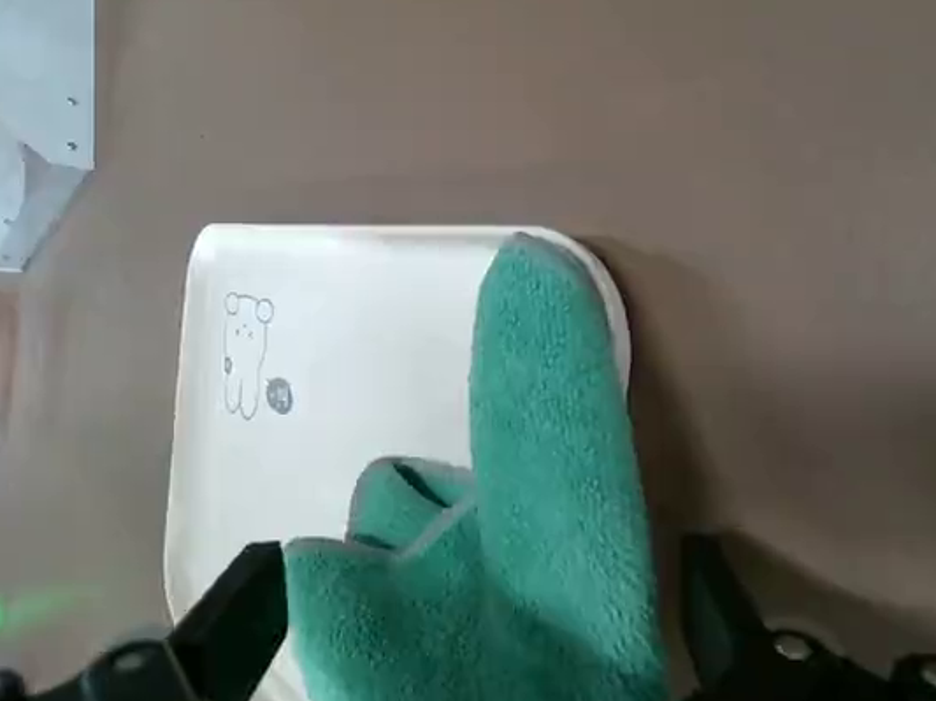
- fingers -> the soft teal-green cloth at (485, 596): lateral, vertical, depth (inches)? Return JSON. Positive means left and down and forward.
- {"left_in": 0.0, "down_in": 0.6, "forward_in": 0.2}
